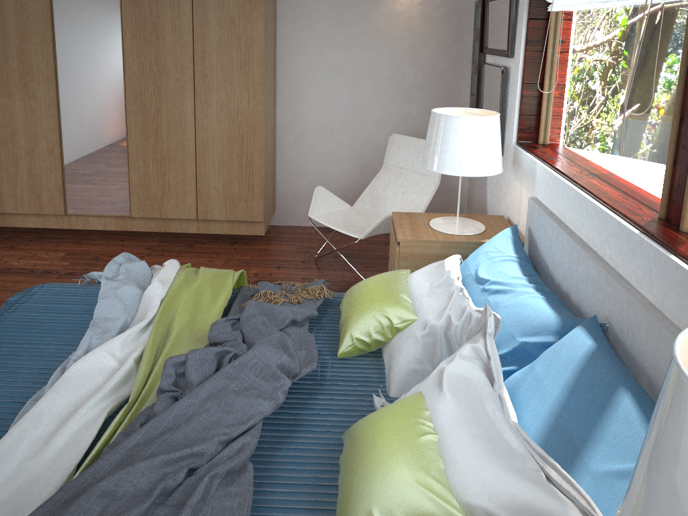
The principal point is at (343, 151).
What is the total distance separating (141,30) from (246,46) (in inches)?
25.9

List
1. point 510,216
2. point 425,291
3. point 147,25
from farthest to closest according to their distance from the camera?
point 147,25 > point 510,216 > point 425,291

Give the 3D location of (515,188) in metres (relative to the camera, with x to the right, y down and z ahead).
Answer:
(0.90, 0.19, 3.06)

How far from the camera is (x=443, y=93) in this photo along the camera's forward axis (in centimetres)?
427

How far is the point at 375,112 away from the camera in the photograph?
4.30 metres

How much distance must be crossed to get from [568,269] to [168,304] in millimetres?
1553

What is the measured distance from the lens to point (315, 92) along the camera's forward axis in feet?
14.0

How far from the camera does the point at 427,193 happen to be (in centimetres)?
364

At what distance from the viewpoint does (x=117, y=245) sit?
3981 millimetres

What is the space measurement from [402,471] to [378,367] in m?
0.77

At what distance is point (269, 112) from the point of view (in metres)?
3.94

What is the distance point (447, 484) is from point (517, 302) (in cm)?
89

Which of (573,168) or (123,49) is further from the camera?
(123,49)

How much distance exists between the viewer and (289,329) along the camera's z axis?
215 cm

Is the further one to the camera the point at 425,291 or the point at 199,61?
the point at 199,61

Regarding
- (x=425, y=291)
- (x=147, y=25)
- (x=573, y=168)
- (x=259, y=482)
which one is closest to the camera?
(x=259, y=482)

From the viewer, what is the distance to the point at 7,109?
3.74 meters

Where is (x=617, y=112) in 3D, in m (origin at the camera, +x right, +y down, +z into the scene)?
(1.04, -0.15, 2.22)

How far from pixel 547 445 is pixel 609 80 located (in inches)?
55.3

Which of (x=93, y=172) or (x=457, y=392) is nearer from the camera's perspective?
(x=457, y=392)

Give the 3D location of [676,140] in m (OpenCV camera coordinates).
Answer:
(1.02, -0.04, 1.79)

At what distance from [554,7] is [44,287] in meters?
2.71

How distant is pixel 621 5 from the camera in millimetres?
2138
